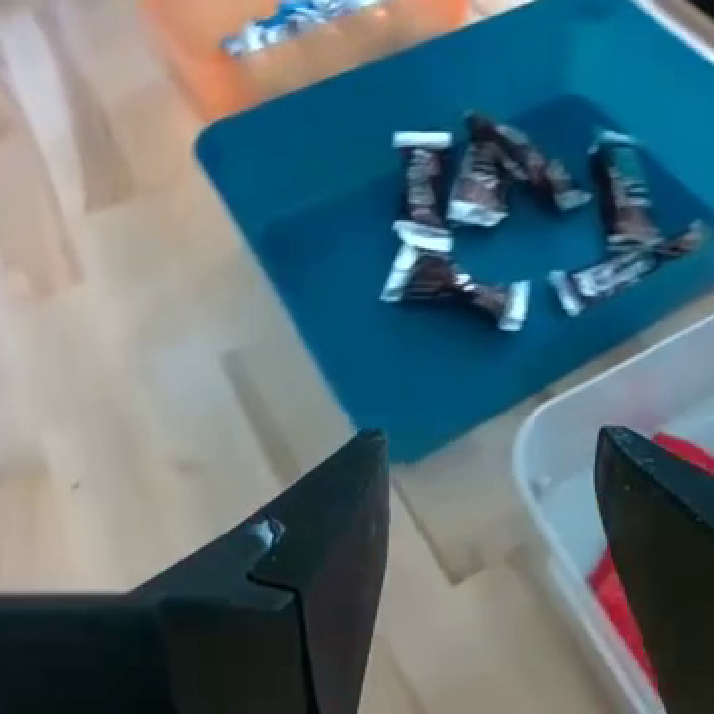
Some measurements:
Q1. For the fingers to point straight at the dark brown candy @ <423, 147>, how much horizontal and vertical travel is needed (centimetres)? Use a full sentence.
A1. Centering the claw on the dark brown candy @ <423, 147> means moving it 2.5 centimeters left and 3.6 centimeters up.

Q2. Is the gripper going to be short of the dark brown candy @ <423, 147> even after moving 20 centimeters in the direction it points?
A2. Yes.

